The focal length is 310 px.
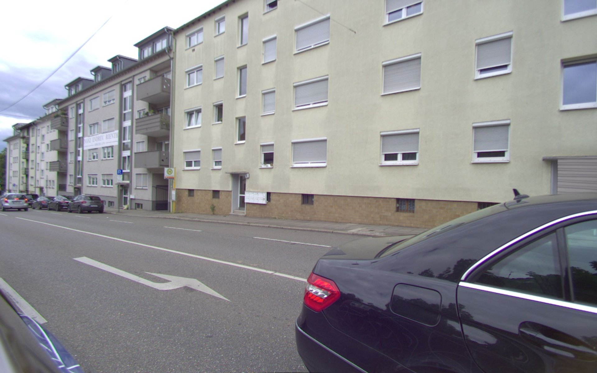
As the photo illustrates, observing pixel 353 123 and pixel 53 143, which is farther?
pixel 53 143

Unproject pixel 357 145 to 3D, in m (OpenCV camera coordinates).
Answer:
(2.82, -1.71, 13.84)

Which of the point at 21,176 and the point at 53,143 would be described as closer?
the point at 53,143

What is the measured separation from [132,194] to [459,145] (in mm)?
26501

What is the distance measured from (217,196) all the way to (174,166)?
5.71 metres

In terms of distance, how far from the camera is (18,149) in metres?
58.5

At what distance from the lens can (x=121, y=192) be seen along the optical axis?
2992 centimetres

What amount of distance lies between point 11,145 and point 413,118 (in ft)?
264

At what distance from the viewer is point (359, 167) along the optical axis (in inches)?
541

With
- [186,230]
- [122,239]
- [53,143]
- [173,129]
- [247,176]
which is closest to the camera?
[122,239]

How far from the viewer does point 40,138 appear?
48.5m

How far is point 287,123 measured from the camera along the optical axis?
648 inches

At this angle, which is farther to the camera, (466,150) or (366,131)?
(366,131)

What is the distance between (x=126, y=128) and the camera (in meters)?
30.3

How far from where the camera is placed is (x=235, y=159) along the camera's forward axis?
19000 mm

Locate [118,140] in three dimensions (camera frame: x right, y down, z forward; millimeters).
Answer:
(-16779, -4145, 29777)

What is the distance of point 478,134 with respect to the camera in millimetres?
11009

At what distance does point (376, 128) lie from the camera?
43.6 ft

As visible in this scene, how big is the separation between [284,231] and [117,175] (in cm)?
1932

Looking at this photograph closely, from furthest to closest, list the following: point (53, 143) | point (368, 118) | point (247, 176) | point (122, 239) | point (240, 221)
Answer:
point (53, 143)
point (247, 176)
point (240, 221)
point (368, 118)
point (122, 239)

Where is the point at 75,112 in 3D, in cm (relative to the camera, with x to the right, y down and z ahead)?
(-2708, -873, 3841)

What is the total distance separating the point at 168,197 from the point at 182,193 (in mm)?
4897

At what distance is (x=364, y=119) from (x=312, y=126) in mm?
2798
